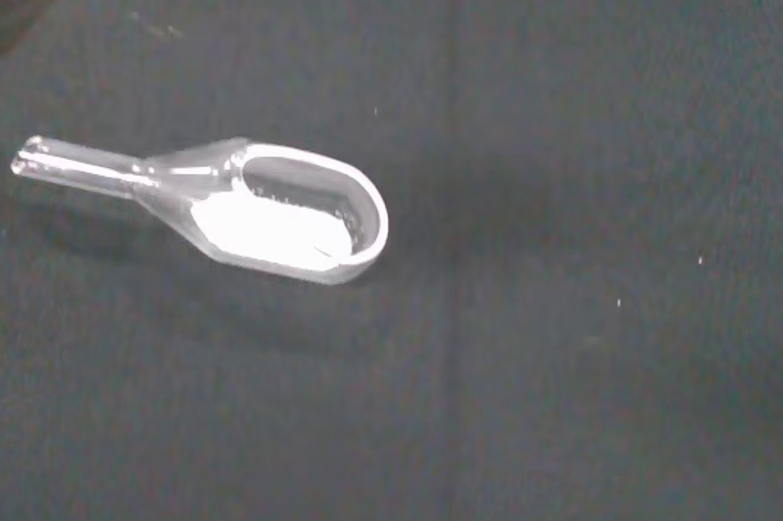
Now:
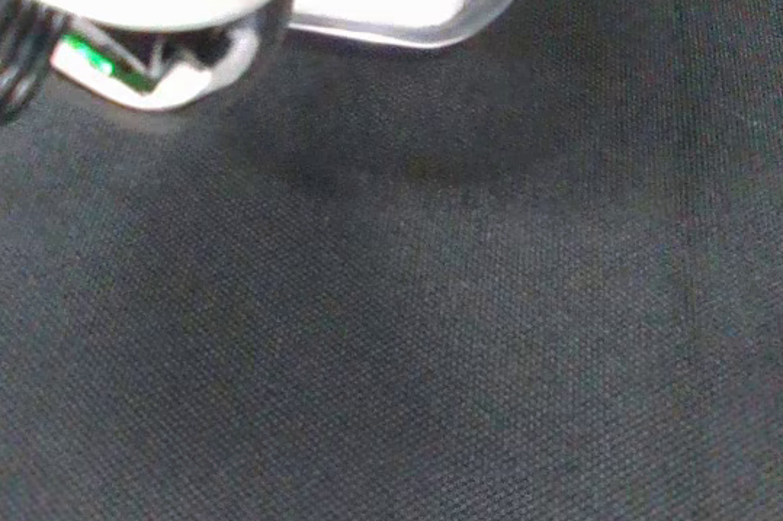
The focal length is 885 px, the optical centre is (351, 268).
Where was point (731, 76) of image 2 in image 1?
[487, 298]
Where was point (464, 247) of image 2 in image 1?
[359, 393]
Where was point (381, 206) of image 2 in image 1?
[318, 371]
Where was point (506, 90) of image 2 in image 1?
[378, 304]
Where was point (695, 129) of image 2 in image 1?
[468, 329]
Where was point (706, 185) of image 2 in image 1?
[472, 359]
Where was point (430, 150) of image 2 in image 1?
[341, 339]
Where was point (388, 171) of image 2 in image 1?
[320, 351]
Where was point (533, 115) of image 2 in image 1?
[391, 319]
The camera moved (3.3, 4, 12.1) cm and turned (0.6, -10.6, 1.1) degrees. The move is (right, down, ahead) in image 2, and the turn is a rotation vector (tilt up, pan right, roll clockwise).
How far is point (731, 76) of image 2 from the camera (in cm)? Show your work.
Same point in image 1: (487, 298)
Lens distortion: small
Corrected for the turn = (487, 298) rotated by (-0.6, 10.6, -1.1) degrees = (662, 305)
Parallax in y = 305 - 76 = 229 px
Pixels from centre = 305 - 268 = 37 px
Depth = (focal length * move down - pixels from centre * move ahead) / parallax = (885 * 4 - 37 * 12.1) / 229 = (3540 - 447.7) / 229 = 3092.3 / 229 = 13.5 cm
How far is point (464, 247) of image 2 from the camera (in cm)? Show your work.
Same point in image 1: (359, 393)
Lens distortion: small
Corrected for the turn = (359, 393) rotated by (-0.6, 10.6, -1.1) degrees = (528, 403)
Parallax in y = 403 - 247 = 156 px
Pixels from centre = 403 - 268 = 135 px
Depth = (focal length * move down - pixels from centre * move ahead) / parallax = (885 * 4 - 135 * 12.1) / 156 = (3540 - 1633.5) / 156 = 1906.5 / 156 = 12.2 cm
